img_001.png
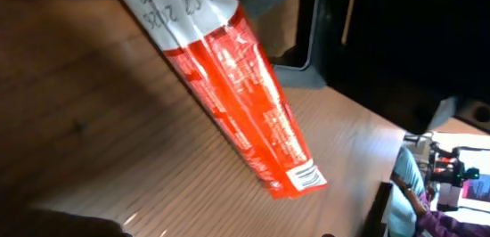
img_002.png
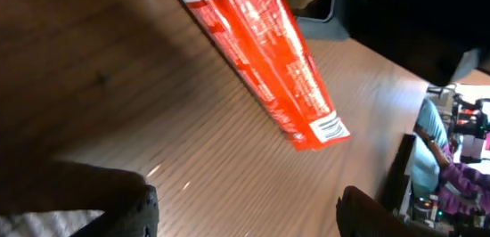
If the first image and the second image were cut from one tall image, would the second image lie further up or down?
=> Down.
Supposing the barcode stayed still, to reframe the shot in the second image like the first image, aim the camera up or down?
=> Up.
